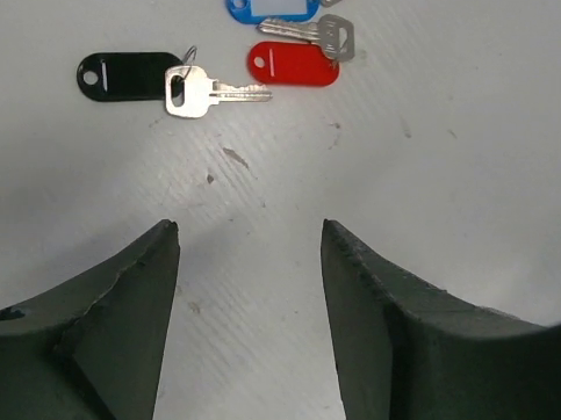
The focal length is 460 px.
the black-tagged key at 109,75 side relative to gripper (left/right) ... left
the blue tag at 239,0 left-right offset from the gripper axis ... left: 0.007m
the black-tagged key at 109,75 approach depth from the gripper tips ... 0.081m
